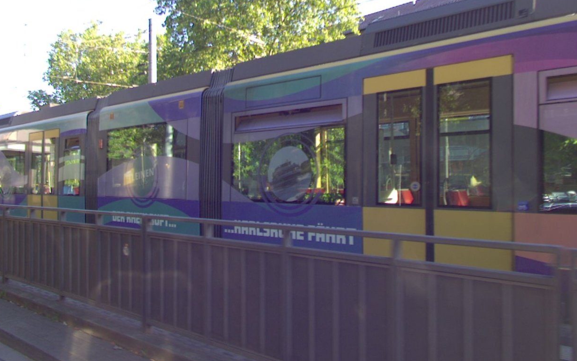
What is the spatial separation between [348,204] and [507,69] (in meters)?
2.10

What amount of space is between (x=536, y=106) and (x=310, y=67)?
255 cm

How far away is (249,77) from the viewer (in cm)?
667

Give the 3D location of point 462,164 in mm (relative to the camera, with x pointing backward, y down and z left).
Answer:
(-4871, -153, -1704)

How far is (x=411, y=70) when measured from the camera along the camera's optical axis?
519 cm

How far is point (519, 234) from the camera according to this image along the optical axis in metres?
4.57

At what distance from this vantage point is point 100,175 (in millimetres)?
8710

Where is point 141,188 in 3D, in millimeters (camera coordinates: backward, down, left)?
(-7967, 143, 2559)

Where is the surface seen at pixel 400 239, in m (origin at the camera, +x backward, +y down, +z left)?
(-5.20, 0.61, -1.18)

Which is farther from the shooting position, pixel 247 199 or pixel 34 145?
pixel 34 145

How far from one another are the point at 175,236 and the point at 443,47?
185 inches

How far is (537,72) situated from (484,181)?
1.05 m

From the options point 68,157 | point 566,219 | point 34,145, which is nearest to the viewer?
point 566,219

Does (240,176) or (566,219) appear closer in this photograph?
(566,219)

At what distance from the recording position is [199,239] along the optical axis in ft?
23.7

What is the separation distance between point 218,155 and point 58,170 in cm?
469

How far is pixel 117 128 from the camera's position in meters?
8.55

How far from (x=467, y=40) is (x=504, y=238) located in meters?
1.91

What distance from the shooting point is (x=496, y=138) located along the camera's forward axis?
15.4ft

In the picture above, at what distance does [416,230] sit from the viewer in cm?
512

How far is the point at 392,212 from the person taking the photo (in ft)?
17.3

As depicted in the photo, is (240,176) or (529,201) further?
(240,176)

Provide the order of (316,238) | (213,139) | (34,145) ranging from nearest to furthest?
(316,238) → (213,139) → (34,145)
